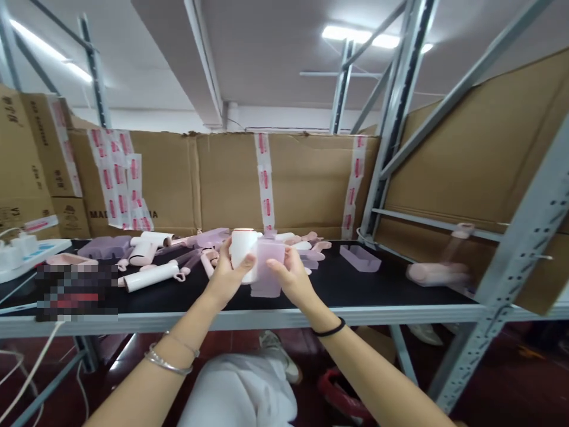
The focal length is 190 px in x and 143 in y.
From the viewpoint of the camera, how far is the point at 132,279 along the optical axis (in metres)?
0.31

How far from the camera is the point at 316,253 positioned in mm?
526

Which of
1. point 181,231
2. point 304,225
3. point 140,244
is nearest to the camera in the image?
point 140,244

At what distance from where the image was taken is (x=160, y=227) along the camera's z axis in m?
0.59

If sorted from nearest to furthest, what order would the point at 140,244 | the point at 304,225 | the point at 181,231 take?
the point at 140,244 < the point at 181,231 < the point at 304,225

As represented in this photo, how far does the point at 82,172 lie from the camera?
1.567 ft

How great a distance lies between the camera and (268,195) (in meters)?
0.66

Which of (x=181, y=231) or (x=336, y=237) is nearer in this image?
(x=181, y=231)

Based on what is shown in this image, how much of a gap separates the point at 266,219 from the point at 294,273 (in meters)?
0.41

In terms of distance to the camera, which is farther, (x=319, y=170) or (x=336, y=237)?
(x=336, y=237)

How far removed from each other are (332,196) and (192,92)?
192.8cm

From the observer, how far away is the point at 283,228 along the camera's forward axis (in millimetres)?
719

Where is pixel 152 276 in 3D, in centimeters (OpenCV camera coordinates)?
(-26.5, 16.9, 33.4)

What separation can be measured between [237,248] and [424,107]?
0.73 m

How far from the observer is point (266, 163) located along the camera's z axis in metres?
0.62

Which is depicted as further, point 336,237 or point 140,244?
point 336,237

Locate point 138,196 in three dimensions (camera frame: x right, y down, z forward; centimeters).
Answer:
(-48.4, -7.3, 54.4)

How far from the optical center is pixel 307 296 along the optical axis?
0.892ft

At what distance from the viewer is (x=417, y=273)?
0.50 metres

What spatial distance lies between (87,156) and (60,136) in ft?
0.30

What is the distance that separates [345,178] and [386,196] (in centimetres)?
16.2

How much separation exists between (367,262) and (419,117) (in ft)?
1.83

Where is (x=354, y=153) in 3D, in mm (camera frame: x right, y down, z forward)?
(227, -265, 693)
